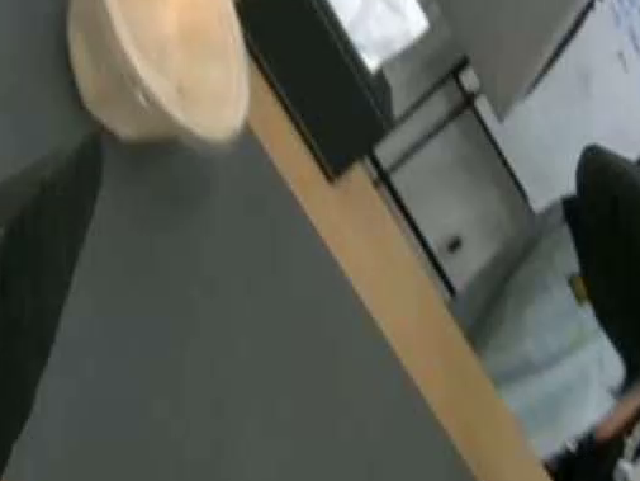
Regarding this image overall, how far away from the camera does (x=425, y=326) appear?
0.792 meters

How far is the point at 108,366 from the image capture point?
0.318 m

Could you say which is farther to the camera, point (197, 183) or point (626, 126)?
point (626, 126)

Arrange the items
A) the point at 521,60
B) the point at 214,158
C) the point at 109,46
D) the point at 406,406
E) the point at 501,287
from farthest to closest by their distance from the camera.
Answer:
the point at 521,60, the point at 501,287, the point at 406,406, the point at 214,158, the point at 109,46

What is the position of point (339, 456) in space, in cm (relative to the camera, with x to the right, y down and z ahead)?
(1.3, 12.0, 47.5)

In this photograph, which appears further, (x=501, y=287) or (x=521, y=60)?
(x=521, y=60)

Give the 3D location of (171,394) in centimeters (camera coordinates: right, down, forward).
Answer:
(-8.4, 6.4, 34.9)

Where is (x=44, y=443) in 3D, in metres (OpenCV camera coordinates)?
(-0.121, 0.066, 0.270)

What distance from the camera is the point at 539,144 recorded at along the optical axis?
9.134ft

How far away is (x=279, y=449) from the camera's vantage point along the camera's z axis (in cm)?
41.4

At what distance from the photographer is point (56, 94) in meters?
0.363

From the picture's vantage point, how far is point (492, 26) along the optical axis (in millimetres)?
1872

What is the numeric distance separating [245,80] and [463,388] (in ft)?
1.610

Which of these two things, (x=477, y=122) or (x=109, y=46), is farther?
(x=477, y=122)

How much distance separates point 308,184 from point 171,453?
363 mm

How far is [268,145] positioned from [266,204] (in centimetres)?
7.7

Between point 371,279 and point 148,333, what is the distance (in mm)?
381

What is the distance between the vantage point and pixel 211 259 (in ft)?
1.427

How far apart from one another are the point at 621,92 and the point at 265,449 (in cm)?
268.8

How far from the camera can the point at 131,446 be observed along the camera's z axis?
0.311 metres

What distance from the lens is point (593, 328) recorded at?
1.347 metres

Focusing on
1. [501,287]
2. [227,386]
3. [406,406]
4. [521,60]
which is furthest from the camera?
[521,60]

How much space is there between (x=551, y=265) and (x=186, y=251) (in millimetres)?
1155
